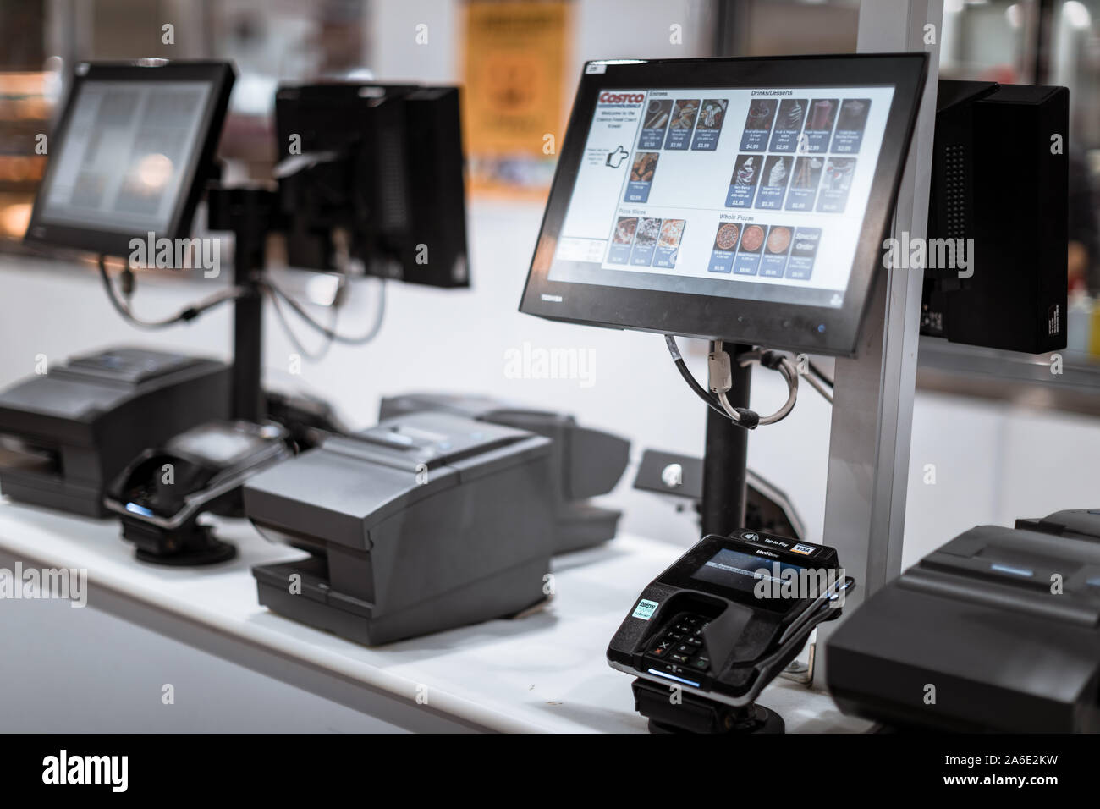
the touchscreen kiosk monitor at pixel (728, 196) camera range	4.5 feet
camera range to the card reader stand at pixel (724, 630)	4.3 feet
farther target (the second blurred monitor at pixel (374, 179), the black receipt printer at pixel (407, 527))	the second blurred monitor
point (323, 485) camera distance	5.1 feet
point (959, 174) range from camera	4.7 feet
